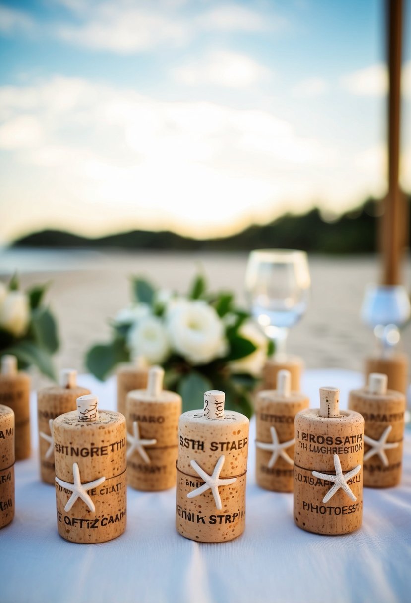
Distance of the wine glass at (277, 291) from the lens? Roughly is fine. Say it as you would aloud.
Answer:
Seven hundred sixty-two millimetres.
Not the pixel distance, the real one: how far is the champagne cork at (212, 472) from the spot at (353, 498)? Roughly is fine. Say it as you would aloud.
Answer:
Eighty-nine millimetres.
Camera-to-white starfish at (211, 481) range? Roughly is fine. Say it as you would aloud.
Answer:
Five hundred six millimetres.
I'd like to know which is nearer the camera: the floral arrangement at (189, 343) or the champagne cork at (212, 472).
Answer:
The champagne cork.
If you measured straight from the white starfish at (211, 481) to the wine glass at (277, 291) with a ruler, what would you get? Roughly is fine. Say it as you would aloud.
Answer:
Two hundred eighty-seven millimetres.
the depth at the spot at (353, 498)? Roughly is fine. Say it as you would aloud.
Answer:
Five hundred twenty millimetres.
